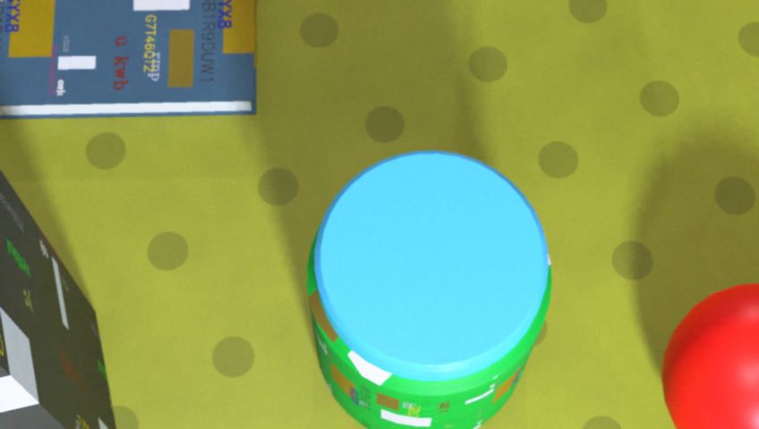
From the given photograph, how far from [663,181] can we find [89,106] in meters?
0.237

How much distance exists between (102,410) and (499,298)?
16.0 cm

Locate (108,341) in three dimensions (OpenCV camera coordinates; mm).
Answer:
(-106, 50, 550)

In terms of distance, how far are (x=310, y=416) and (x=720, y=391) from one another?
0.155 meters

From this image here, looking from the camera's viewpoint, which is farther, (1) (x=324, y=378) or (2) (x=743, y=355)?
(1) (x=324, y=378)

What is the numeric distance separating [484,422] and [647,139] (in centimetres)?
14.0

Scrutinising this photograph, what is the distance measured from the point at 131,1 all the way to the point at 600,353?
24.0 cm

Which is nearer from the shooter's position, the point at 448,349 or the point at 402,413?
the point at 448,349

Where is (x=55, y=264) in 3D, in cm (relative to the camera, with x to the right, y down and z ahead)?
(-11.0, 1.7, 47.6)

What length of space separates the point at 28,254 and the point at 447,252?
130 millimetres

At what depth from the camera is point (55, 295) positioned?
0.461 metres

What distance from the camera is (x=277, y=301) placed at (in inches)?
21.88

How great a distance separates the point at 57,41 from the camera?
579 mm

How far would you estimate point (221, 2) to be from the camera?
0.585 meters

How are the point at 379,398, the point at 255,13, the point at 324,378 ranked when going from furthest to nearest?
the point at 255,13
the point at 324,378
the point at 379,398

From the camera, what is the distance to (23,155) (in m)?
0.577

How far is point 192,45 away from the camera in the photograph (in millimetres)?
578

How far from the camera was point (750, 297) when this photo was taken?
49.9 centimetres

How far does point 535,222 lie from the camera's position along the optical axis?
1.487 ft

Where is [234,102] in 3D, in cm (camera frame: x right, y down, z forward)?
(-5.9, -4.6, 57.5)

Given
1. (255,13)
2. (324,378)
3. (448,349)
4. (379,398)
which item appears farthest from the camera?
(255,13)

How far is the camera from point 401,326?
1.446ft

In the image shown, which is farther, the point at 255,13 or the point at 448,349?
the point at 255,13
